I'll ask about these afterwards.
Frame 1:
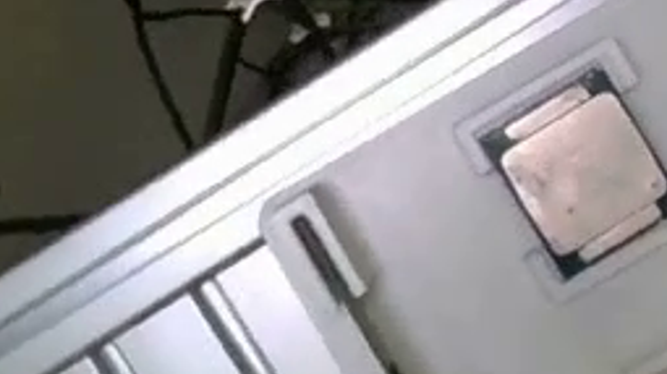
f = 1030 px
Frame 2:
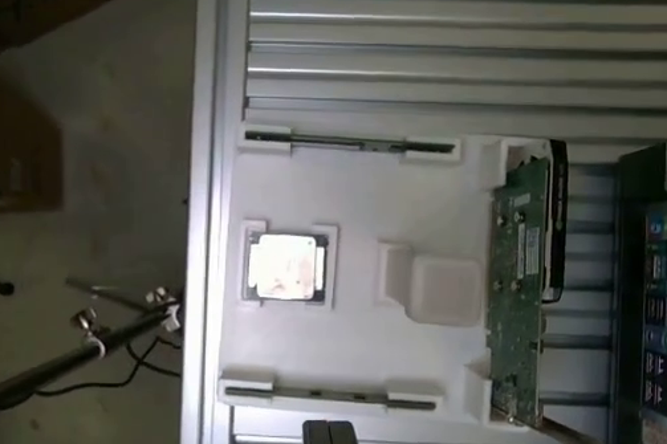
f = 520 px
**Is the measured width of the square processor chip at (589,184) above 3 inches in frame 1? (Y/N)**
N

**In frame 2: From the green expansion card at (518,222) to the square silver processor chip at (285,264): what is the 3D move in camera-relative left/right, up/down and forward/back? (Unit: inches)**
5.4 left / 1.0 down / 1.6 forward

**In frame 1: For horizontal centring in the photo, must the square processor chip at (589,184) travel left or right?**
left

